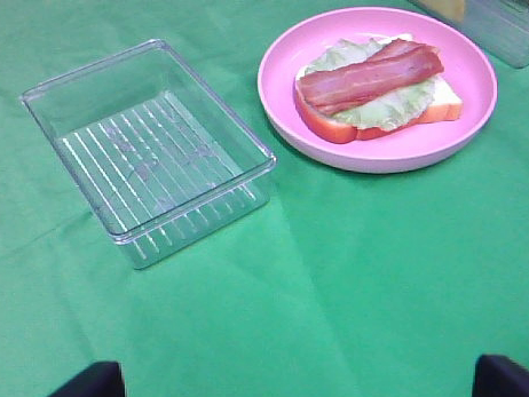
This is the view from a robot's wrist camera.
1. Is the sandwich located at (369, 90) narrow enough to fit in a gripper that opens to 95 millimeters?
No.
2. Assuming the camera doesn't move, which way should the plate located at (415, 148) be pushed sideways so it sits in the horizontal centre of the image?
Left.
